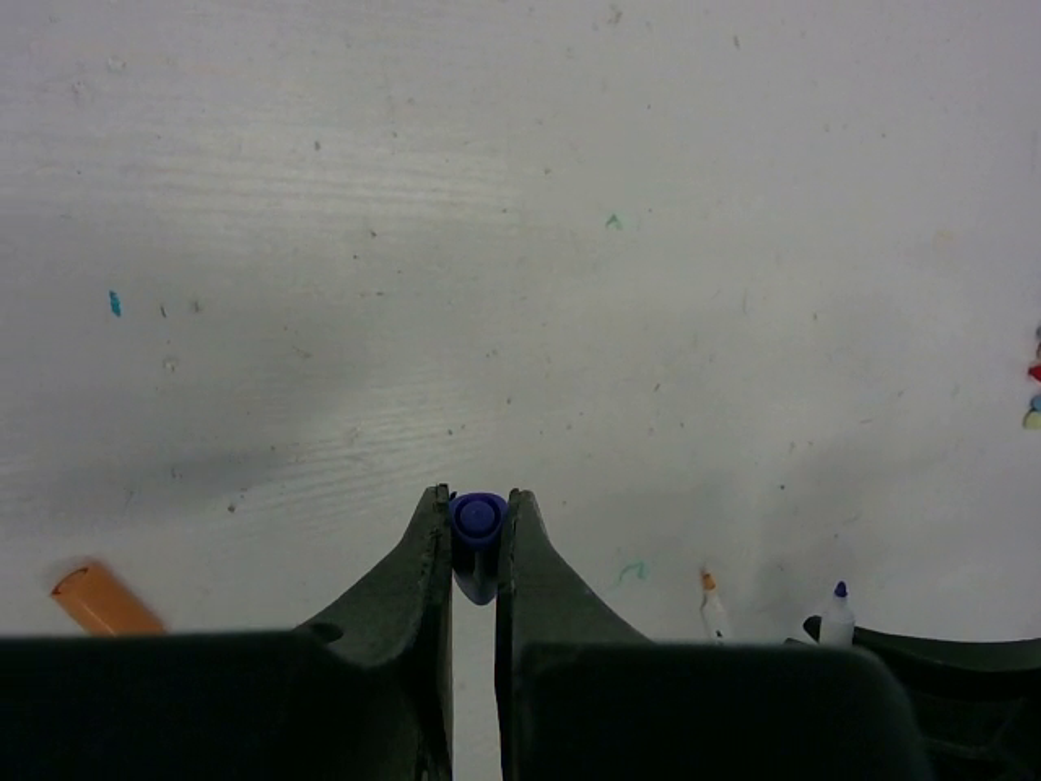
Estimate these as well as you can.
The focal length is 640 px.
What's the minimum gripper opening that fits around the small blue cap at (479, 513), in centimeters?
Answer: Looks like 1.0 cm.
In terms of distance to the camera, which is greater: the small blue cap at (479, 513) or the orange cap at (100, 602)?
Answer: I think the orange cap.
